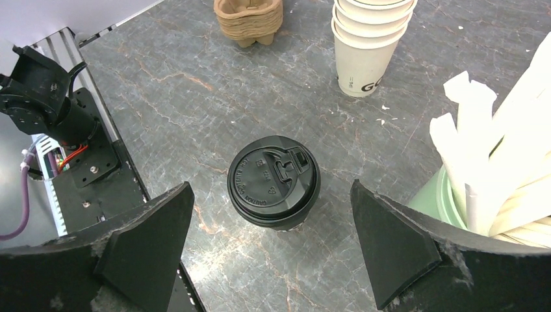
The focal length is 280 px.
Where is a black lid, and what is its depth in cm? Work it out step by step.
Pixel: (274, 170)
Endpoints: (231, 196), (314, 159)
Span in pixels = √((314 − 231)² + (196 − 159)²) = 91 px
Physical span ≈ 8.4 cm
Distance from the camera = focal length × physical span / span in pixels = 280 × 8.4 / 91 = 25.8 cm
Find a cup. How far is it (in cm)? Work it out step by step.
Pixel: (381, 13)
Endpoints: (345, 11), (406, 11)
Span in pixels = 406 − 345 = 61 px
Physical span ≈ 6.0 cm
Distance from the camera = focal length × physical span / span in pixels = 280 × 6.0 / 61 = 27.5 cm
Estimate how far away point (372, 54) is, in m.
0.333
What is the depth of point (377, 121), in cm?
40.1
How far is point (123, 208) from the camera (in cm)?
39.7
